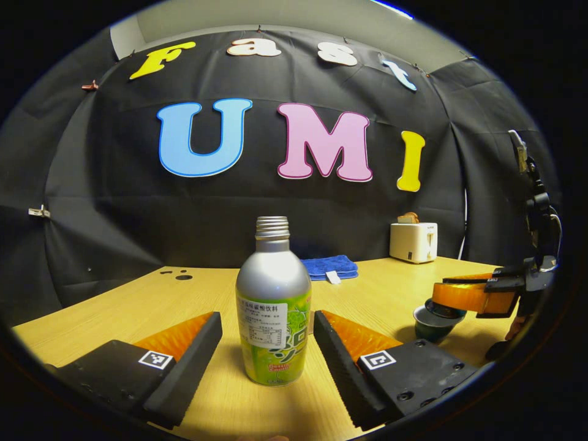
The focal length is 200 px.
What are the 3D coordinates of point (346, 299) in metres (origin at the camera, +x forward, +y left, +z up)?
(0.370, -0.115, -0.186)

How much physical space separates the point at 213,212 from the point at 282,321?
0.50 meters

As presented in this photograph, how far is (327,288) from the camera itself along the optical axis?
449mm

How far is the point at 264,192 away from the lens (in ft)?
1.87

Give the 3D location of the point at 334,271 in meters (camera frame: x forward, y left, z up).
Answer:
(0.533, -0.119, -0.163)

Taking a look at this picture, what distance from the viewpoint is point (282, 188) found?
22.80 inches

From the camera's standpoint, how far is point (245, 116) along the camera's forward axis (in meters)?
0.50

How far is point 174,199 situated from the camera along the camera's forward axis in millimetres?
505

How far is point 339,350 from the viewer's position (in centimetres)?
8.6

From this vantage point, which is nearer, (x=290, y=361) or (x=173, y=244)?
(x=290, y=361)

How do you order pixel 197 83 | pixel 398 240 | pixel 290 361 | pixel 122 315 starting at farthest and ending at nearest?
pixel 398 240, pixel 197 83, pixel 122 315, pixel 290 361

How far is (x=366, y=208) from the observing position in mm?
673

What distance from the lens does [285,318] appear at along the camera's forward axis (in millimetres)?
123

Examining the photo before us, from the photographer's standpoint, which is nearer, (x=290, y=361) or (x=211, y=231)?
(x=290, y=361)

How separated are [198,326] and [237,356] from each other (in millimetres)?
125

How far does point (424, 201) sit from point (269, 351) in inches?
34.73

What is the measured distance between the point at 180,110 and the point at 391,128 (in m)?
0.76

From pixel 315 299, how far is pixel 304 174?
39.7 centimetres

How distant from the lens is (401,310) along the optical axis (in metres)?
0.29

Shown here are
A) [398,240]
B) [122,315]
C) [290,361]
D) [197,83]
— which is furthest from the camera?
[398,240]

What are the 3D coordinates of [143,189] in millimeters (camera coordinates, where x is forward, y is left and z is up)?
(465, 459, 113)

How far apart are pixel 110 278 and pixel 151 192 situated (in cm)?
38.1

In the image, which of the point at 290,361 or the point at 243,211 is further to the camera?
the point at 243,211
